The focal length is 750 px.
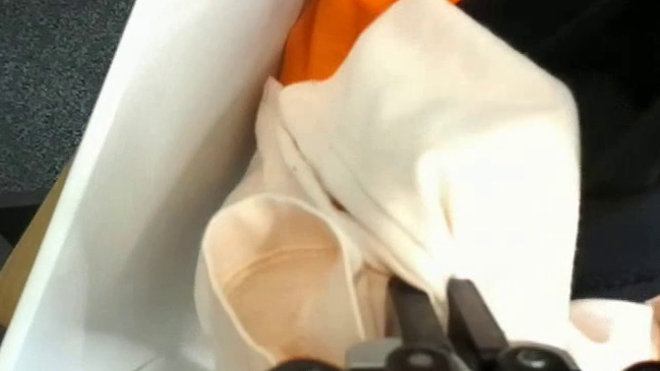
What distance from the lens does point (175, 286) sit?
33.6cm

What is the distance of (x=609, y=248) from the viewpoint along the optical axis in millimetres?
183

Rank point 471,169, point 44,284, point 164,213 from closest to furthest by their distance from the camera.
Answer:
point 471,169 < point 44,284 < point 164,213

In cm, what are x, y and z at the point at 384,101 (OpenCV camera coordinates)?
(1.3, -2.0, 18.4)

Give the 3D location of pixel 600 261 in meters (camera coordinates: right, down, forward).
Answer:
(0.066, 0.019, 0.186)

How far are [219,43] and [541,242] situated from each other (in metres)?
0.137

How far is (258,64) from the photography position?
31.1cm

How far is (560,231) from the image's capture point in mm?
178

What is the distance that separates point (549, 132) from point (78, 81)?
1016 millimetres

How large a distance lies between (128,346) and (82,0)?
88.6 cm

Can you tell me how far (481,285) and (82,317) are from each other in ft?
0.488

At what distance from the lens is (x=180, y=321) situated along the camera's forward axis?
363mm

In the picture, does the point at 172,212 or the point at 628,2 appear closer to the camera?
the point at 628,2

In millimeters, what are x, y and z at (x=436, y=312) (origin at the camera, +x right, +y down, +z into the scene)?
(23, 28, 161)

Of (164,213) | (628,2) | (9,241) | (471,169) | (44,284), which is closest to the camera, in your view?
(471,169)

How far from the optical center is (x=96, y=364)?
0.931 ft

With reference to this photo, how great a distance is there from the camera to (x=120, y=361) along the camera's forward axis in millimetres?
309

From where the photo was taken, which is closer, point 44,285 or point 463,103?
point 463,103

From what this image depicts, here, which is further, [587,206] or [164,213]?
[164,213]

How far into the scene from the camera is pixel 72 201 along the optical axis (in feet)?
0.700

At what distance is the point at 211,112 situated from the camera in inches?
11.09

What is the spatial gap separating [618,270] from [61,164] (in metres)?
1.034

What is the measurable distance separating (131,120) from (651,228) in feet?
0.475
